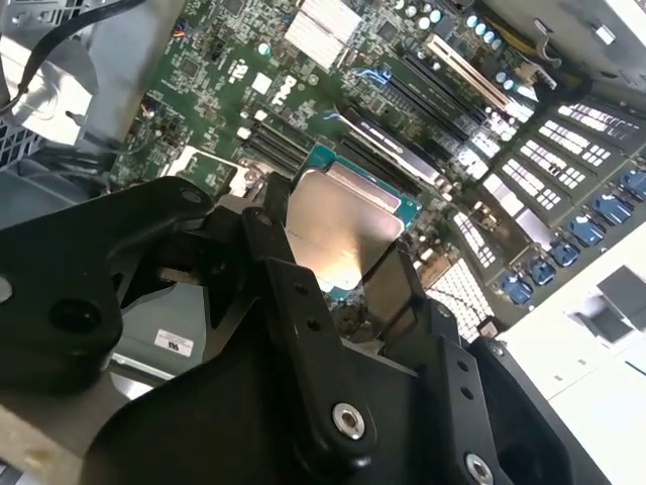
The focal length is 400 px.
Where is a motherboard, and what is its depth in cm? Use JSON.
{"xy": [260, 81], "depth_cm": 32.5}
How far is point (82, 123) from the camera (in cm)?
25.9
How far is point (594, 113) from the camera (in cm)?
29.4
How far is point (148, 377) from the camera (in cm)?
28.8
